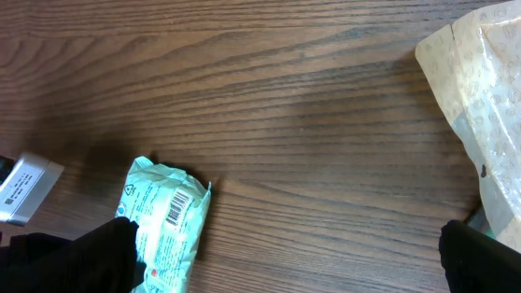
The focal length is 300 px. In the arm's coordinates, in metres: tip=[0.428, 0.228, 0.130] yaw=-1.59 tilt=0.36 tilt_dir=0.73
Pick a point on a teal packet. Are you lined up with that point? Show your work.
Teal packet: at (164, 199)
Going straight down, the gripper lands at: (342, 142)
Offset right in the image: about -0.133 m
Offset up in the image: about -0.048 m
Image right, in the arm's axes = (cos(yaw), sin(yaw)) = (cos(-1.59), sin(-1.59)) = (-0.019, -1.000)
Image up, in the arm's axes = (-sin(yaw), cos(yaw)) = (1.000, -0.019)
Move = offset right * image right + offset up * image up = -0.133 * (-0.019, -1.000) + (-0.048) * (1.000, -0.019) = (-0.045, 0.134) m
Target = tip + move = (0.428, 0.228) + (-0.045, 0.134) = (0.383, 0.362) m
Length of the move = sqrt((-0.045)^2 + 0.134^2) = 0.141 m
Lined up (within 0.02 m)? 0.141 >= 0.02, so no
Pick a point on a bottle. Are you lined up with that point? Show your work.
Bottle: at (30, 175)
Going straight down, the gripper lands at: (342, 142)
Offset right in the image: about -0.186 m
Offset up in the image: about -0.015 m
Image right, in the arm's axes = (cos(yaw), sin(yaw)) = (cos(-1.59), sin(-1.59)) = (-0.019, -1.000)
Image up, in the arm's axes = (-sin(yaw), cos(yaw)) = (1.000, -0.019)
Move = offset right * image right + offset up * image up = -0.186 * (-0.019, -1.000) + (-0.015) * (1.000, -0.019) = (-0.011, 0.186) m
Target = tip + move = (0.428, 0.228) + (-0.011, 0.186) = (0.417, 0.414) m
Length of the move = sqrt((-0.011)^2 + 0.186^2) = 0.186 m
Lined up (within 0.02 m)? 0.186 >= 0.02, so no
